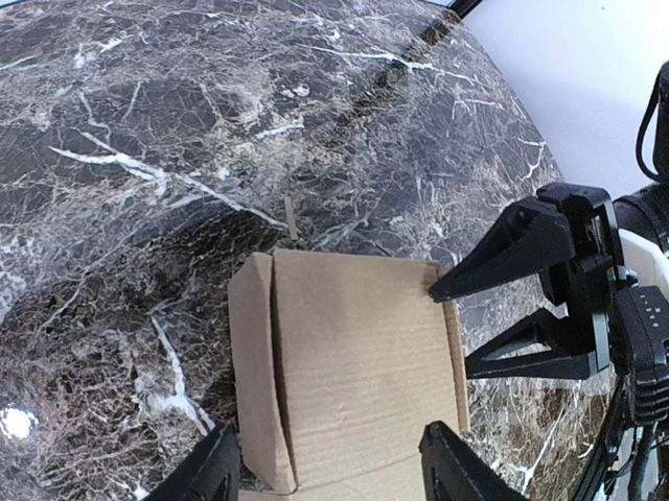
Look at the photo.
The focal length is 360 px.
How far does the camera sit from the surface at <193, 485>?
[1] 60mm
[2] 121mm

1

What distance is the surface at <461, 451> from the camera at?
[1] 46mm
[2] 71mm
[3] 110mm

2

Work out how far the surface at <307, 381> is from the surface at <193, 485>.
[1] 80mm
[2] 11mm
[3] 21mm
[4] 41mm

1

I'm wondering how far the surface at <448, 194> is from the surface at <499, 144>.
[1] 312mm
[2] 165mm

2

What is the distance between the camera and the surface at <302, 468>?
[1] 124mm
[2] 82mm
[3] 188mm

1

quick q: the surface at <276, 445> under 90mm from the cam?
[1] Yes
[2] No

2

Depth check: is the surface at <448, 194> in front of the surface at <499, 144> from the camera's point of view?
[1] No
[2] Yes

2

